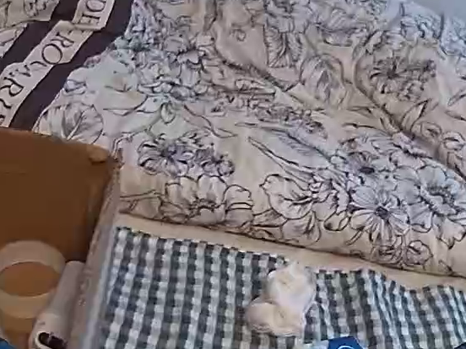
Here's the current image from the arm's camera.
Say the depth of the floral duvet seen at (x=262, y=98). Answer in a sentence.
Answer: From the viewpoint of this photo, the floral duvet seen at (x=262, y=98) is 782 millimetres away.
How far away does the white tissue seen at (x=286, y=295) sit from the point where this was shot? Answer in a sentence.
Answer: The white tissue seen at (x=286, y=295) has a depth from the camera of 507 millimetres.
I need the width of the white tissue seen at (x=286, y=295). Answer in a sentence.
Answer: The estimated width of the white tissue seen at (x=286, y=295) is 53 millimetres.
